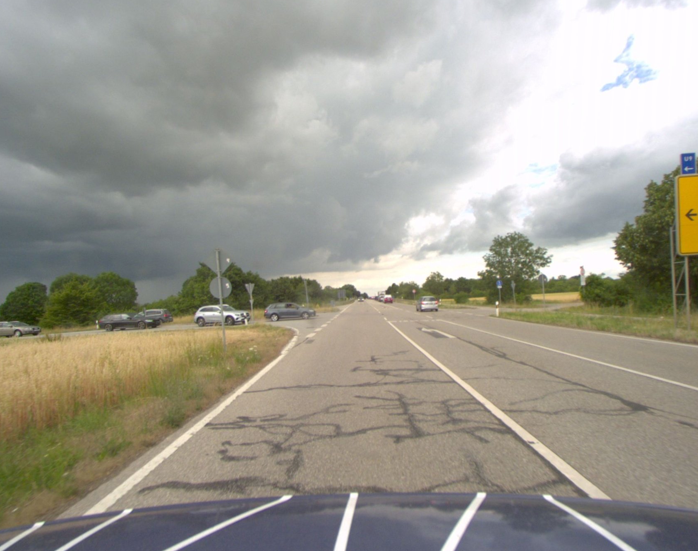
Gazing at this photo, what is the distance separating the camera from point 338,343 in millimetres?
13565

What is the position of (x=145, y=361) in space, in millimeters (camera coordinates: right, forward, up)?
(-4304, 7923, -1851)

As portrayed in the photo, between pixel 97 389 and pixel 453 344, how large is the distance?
31.0 feet

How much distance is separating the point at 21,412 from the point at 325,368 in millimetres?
5455

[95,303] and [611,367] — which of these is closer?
[611,367]

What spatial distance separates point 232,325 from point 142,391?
2009 cm

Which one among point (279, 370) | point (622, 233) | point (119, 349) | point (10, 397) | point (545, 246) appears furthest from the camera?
point (545, 246)

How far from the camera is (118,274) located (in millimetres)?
57330

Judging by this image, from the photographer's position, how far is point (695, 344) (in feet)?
31.5

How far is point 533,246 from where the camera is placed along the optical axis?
139 feet

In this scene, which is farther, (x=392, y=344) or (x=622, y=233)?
(x=622, y=233)

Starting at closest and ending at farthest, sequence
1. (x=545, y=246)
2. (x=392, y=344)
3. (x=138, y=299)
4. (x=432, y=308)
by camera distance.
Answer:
(x=392, y=344) < (x=432, y=308) < (x=545, y=246) < (x=138, y=299)

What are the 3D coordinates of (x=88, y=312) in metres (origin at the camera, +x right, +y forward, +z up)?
(-33.48, 48.84, -4.87)

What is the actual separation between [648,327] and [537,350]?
5.35 metres

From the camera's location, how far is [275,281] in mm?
70364

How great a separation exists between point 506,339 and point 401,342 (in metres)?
3.52

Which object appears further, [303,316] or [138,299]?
[138,299]

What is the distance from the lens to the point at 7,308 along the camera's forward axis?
72.5 m

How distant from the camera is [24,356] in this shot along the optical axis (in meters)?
8.56

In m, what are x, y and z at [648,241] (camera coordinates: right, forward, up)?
(16.36, 20.51, 1.80)

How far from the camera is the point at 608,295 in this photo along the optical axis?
28.6 metres

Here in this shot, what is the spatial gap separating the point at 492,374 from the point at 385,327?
11711 millimetres

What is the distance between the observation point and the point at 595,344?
35.4 ft
